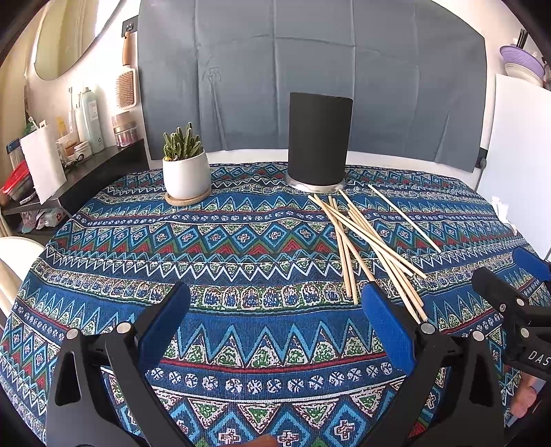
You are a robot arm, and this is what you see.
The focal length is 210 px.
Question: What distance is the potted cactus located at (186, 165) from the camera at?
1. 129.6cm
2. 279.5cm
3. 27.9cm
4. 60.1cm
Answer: 3. 27.9cm

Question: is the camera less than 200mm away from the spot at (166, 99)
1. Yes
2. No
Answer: 2. No

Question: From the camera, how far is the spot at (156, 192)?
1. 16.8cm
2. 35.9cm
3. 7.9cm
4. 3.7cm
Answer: 2. 35.9cm

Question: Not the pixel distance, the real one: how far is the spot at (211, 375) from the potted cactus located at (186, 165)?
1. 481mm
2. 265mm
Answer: 2. 265mm

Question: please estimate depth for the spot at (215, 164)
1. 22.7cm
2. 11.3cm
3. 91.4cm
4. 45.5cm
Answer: 4. 45.5cm

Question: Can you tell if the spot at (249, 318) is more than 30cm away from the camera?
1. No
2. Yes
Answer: 1. No

